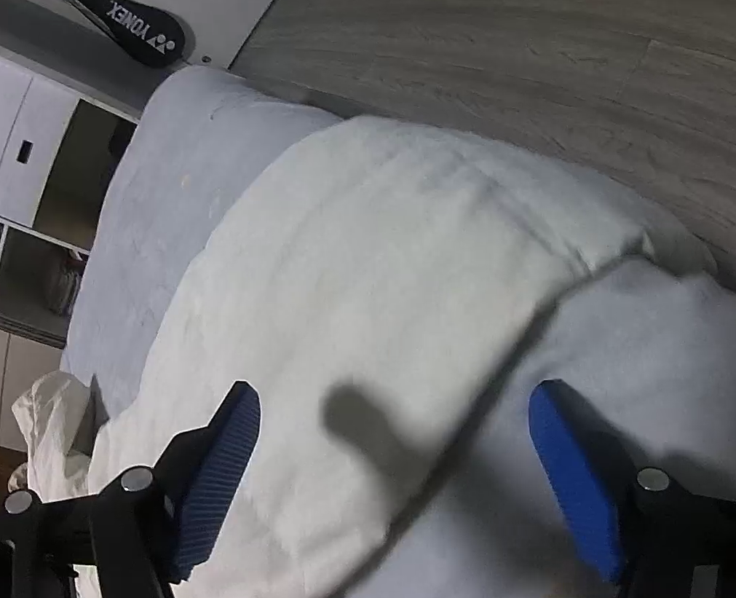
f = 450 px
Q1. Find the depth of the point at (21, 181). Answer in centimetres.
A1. 111.7 centimetres

